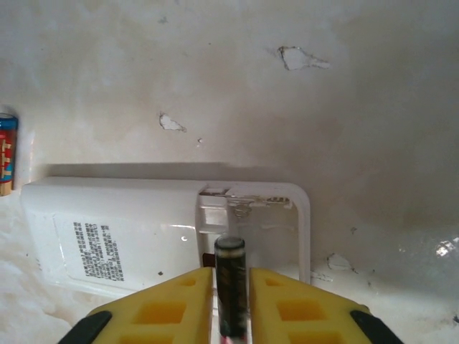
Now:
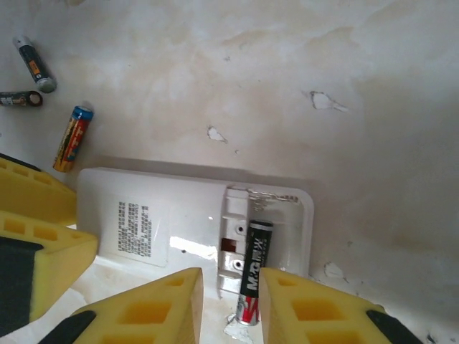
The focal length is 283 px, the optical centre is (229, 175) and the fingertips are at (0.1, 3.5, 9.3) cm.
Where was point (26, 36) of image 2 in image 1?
out of view
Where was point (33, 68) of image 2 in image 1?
out of view
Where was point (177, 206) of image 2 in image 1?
[142, 222]
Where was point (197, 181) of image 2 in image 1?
[159, 188]
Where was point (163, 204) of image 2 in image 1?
[126, 221]
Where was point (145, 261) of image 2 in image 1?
[119, 285]
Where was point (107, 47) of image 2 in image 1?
[8, 30]
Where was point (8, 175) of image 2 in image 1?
out of view
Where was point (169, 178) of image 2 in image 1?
[125, 188]
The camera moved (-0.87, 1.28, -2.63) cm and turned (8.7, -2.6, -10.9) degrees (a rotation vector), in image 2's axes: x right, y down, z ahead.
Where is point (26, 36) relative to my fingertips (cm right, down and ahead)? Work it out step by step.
Same point in image 1: out of view, so can't triangulate
Depth by eye: about 19.1 cm
Right of the camera: about -13.9 cm
Down from the camera: about -9.5 cm
Offset = (right, down, depth) - fingertips = (-13.9, -9.5, 19.1) - (0.1, 3.5, 9.3) = (-14.0, -13.0, 9.8) cm
Between the fingers? no
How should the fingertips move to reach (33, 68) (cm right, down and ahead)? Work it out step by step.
Same point in image 1: out of view, so can't triangulate
Depth by eye: about 17.7 cm
Right of the camera: about -12.5 cm
Down from the camera: about -6.8 cm
Offset = (right, down, depth) - fingertips = (-12.5, -6.8, 17.7) - (0.1, 3.5, 9.3) = (-12.6, -10.3, 8.4) cm
Between the fingers? no
